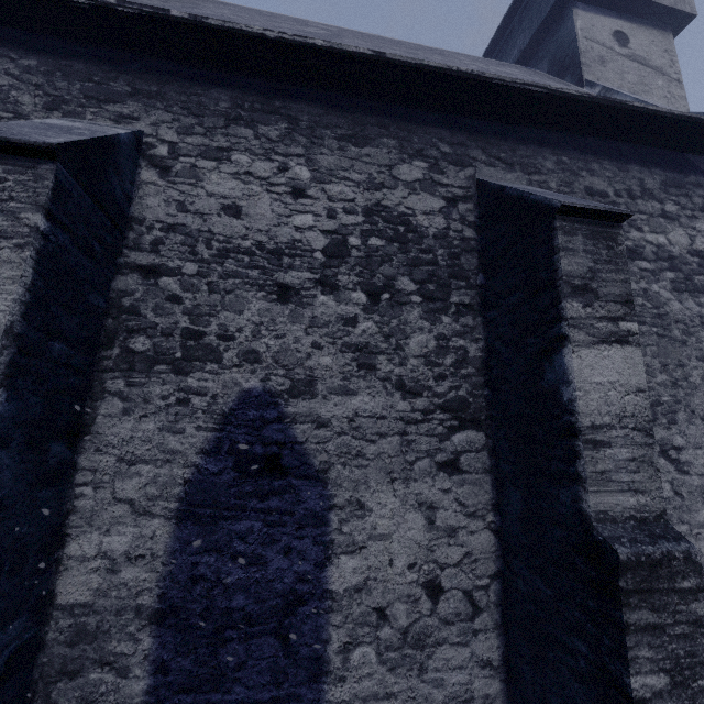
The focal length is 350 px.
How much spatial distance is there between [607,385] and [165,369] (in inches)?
140

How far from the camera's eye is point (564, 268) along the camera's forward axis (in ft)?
9.09

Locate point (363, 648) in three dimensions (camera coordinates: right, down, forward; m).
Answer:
(0.09, 2.44, 2.89)

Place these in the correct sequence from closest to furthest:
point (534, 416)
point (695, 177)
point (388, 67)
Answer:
point (534, 416) < point (388, 67) < point (695, 177)

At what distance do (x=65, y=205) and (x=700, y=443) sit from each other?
6415 mm

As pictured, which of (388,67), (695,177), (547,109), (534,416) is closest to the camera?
(534,416)

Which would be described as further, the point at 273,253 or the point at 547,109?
the point at 547,109

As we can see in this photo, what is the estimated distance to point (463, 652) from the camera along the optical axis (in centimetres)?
302

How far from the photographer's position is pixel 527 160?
14.4ft

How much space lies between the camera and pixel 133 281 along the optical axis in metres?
3.21

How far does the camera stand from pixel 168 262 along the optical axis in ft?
10.9

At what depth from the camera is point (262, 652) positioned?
2.76 meters

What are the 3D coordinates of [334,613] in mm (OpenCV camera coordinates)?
(-141, 2163, 2914)

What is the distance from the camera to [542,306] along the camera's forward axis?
9.68 feet

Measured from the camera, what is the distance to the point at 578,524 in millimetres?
2457

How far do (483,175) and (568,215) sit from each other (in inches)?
65.9

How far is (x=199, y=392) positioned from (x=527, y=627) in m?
3.38

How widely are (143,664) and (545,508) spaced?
3260mm

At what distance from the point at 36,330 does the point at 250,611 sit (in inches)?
102

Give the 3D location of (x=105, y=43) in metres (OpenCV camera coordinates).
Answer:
(-2.58, -3.22, 3.68)

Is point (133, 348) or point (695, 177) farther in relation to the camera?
point (695, 177)

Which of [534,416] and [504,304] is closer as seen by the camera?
[534,416]

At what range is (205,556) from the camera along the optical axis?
2838mm
